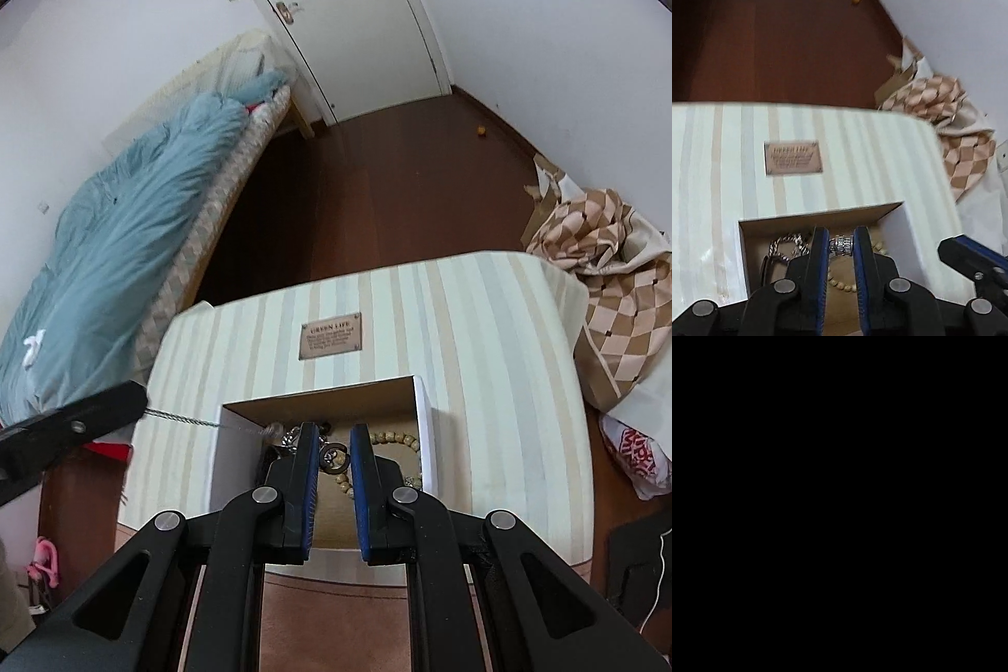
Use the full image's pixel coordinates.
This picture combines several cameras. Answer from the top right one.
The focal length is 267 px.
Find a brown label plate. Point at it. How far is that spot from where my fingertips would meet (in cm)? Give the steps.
Where the fingertips would meet: at (838, 234), depth ≈ 13.1 cm
Brown label plate: at (794, 158), depth ≈ 35.2 cm
Ahead = object depth - fingertip depth = 35.2 - 13.1 = 22.1 cm
Right of the fingertips ≈ -5.9 cm
Down from the fingertips ≈ -4.4 cm
Distance = sqrt(ahead^2 + right^2 + down^2) = sqrt(22.1^2 + (-5.9)^2 + (-4.4)^2) = 23.3 cm
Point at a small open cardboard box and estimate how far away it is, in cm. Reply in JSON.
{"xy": [755, 252], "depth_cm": 27.9}
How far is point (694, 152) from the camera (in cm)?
31.4
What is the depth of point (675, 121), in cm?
32.4
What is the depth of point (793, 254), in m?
0.29
